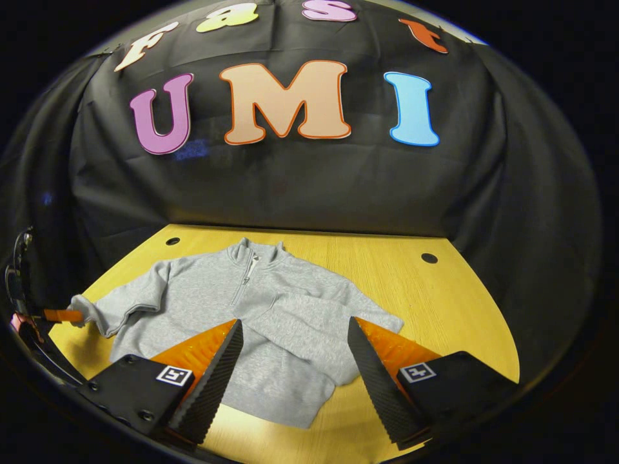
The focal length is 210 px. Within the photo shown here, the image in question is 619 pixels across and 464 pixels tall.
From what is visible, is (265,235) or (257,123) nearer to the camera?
(257,123)

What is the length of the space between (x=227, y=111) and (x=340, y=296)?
64.1 cm

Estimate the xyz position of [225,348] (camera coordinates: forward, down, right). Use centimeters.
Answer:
(9.4, 7.6, -4.7)

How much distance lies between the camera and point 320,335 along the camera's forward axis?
0.905 ft

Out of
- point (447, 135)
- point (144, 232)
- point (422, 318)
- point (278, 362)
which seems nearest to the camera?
point (278, 362)

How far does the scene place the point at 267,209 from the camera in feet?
2.118

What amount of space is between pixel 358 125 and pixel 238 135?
0.353 metres

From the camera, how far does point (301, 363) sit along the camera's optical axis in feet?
0.837

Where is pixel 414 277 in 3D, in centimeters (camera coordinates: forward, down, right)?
(46.2, 12.7, 26.8)

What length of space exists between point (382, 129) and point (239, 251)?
57.1 centimetres

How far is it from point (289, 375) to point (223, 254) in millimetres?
393

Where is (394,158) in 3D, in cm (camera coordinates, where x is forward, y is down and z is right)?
(55.1, -25.0, 26.0)

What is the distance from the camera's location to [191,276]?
0.437m

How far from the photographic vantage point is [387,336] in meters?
0.110

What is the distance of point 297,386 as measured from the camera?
8.46 inches

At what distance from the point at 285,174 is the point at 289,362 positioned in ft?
1.765

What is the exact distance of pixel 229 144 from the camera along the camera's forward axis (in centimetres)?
54.0

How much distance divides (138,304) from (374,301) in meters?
0.495

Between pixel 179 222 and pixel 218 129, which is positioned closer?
pixel 218 129

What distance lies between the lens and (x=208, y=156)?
1.834ft

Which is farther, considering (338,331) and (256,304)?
(256,304)

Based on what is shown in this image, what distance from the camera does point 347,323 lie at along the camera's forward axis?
31.7cm

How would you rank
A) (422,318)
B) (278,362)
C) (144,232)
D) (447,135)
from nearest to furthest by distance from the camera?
(278,362) < (422,318) < (447,135) < (144,232)
